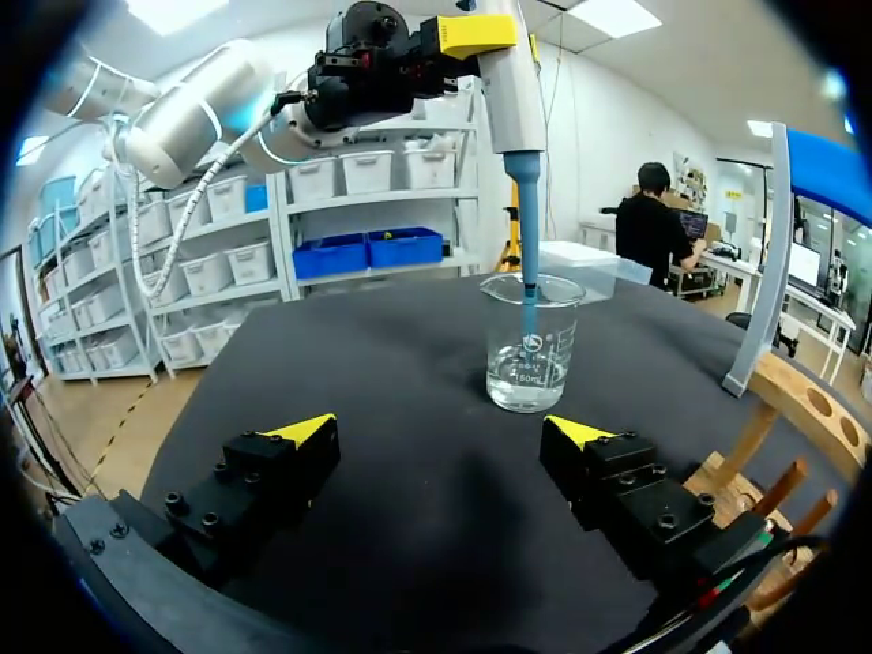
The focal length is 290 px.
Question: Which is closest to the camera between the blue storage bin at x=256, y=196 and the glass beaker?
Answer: the glass beaker

